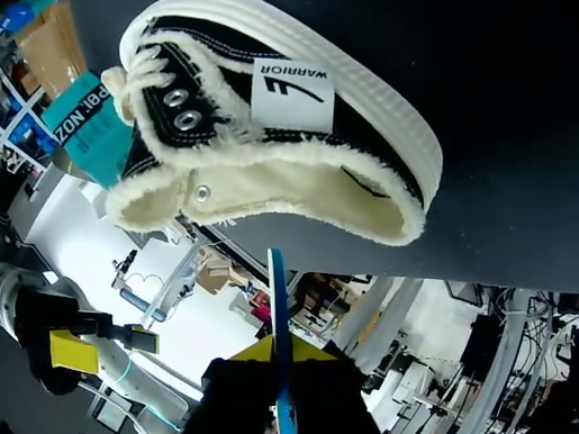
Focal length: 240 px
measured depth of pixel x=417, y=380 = 324.8 cm
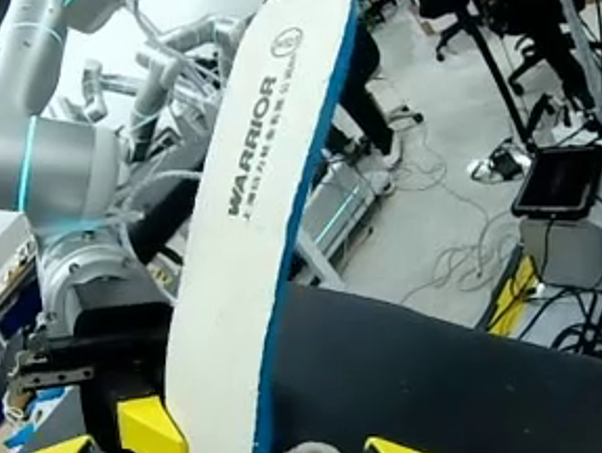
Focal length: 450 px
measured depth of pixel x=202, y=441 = 14.3 cm
